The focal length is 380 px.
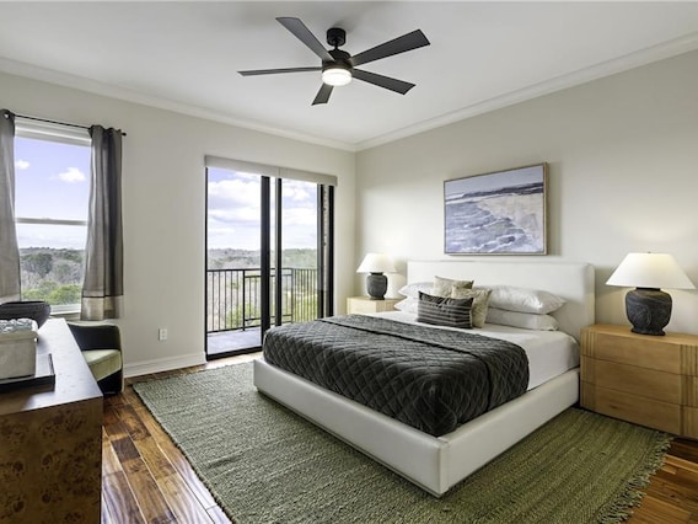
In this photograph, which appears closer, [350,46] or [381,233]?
[350,46]

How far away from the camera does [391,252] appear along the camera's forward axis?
16.8 ft

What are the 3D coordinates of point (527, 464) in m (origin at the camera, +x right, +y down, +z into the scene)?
(1.02, 1.15, 2.16)

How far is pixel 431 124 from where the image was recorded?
4.52 meters

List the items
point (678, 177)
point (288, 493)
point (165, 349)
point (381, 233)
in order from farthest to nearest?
point (381, 233) → point (165, 349) → point (678, 177) → point (288, 493)

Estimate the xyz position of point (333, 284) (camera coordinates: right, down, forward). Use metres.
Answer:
(-0.22, 0.32, 5.41)

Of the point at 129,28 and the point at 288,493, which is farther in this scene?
the point at 129,28

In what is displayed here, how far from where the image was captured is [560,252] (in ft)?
11.5

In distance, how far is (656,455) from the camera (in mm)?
2262

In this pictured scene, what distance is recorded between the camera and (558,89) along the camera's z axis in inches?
136

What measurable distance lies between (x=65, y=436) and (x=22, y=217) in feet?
10.4

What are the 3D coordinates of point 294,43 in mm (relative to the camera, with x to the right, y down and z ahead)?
(-406, -1621, 2841)

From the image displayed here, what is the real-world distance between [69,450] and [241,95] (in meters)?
3.49

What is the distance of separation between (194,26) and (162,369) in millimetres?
3138

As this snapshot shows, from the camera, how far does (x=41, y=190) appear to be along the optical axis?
3.42 m

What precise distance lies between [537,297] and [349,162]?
3350mm

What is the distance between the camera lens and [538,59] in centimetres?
306

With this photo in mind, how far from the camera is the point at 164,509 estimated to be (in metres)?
1.83

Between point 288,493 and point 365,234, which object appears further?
point 365,234

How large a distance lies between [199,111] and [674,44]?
4218mm

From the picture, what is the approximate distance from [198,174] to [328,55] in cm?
230

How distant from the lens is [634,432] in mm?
2555

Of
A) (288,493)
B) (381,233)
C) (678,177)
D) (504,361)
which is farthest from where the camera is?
(381,233)
